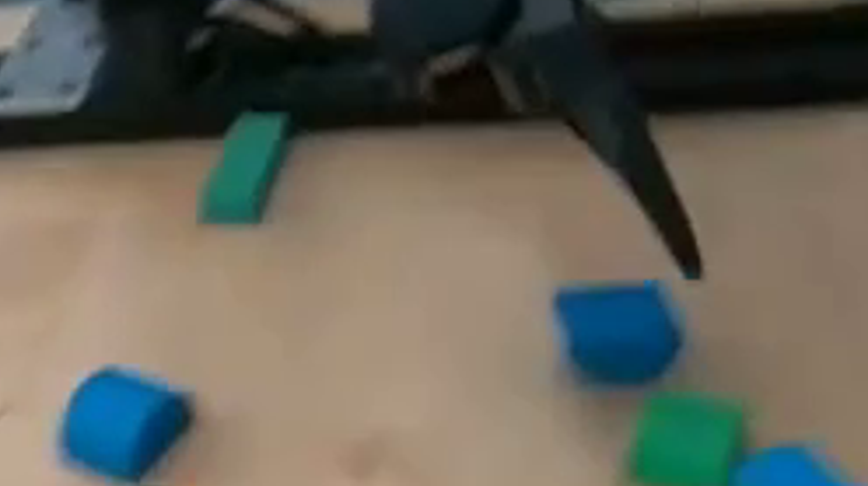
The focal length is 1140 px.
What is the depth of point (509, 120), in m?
0.53
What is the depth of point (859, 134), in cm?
50.2
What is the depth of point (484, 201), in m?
0.48
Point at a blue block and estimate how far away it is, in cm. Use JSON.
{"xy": [124, 421], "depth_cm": 36.1}
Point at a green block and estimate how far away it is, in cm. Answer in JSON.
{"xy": [684, 456], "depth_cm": 33.6}
